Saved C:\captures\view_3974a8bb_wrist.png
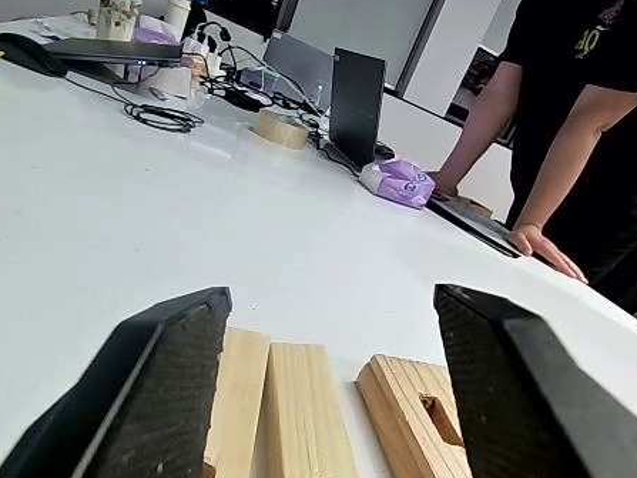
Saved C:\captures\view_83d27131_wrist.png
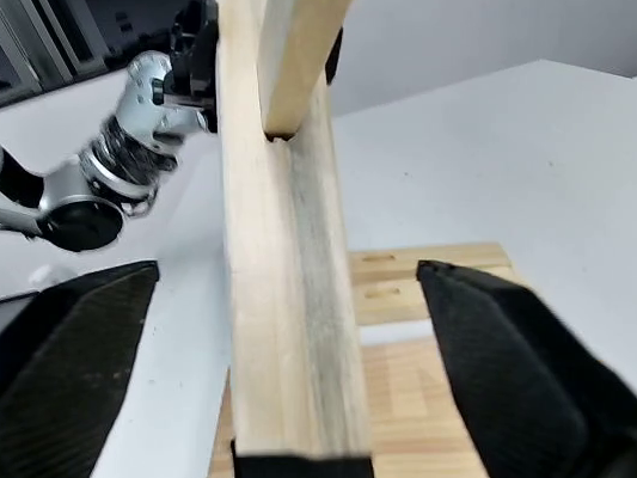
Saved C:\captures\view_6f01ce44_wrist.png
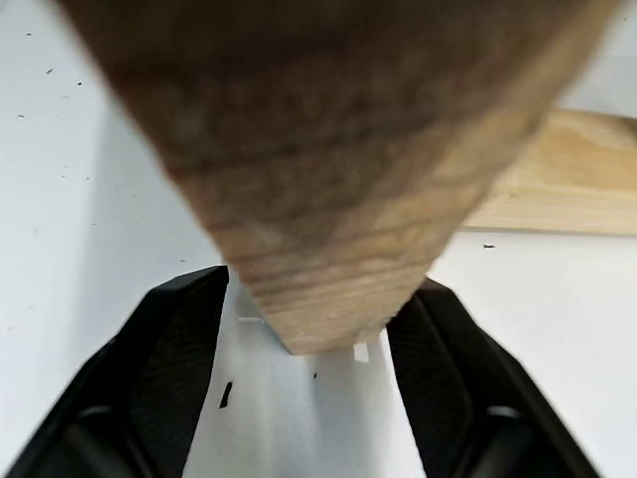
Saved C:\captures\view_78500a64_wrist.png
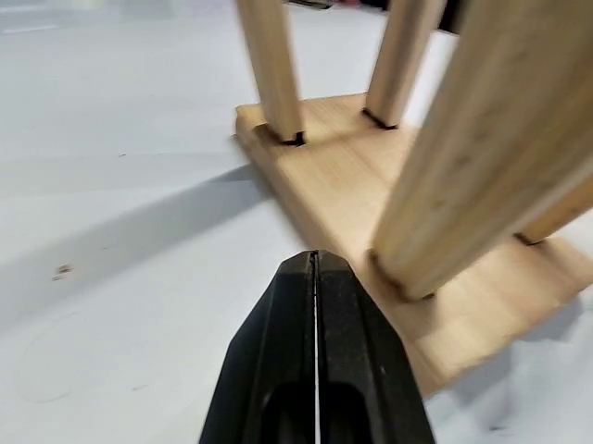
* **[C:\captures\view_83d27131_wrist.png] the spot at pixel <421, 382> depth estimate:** 23.8 centimetres.
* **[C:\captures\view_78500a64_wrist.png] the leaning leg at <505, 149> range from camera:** 7.4 centimetres.
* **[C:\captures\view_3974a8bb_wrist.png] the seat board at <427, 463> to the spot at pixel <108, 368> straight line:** 17.9 centimetres.
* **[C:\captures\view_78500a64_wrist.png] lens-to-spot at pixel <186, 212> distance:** 17.9 centimetres.
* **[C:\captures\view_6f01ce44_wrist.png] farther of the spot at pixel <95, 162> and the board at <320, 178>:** The spot at pixel <95, 162>.
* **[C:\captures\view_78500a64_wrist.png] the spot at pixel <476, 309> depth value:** 13.5 centimetres.
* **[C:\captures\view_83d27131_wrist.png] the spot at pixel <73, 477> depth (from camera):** 6.1 centimetres.
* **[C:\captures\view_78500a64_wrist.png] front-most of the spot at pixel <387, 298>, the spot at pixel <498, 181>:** The spot at pixel <498, 181>.
